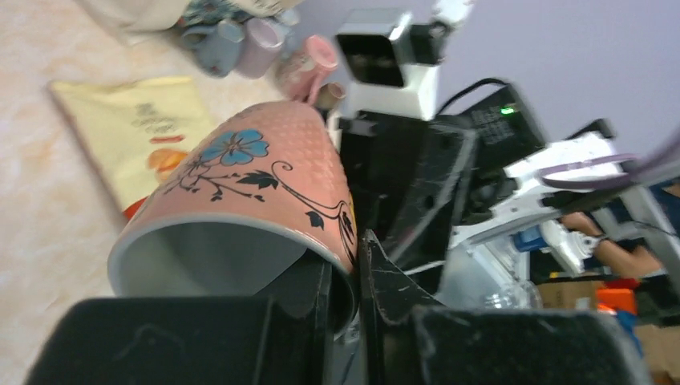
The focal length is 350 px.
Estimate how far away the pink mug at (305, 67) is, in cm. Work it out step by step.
True size: about 8.1 cm
Endpoints: (290, 58), (324, 79)
Size in the image = sqrt((324 - 290)^2 + (79 - 58)^2) = 40 px
Depth = focal length * true size / size in the image = 350 * 8.1 / 40 = 70.9 cm
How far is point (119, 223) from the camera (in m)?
0.441
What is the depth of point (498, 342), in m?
0.031
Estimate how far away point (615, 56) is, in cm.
64.5
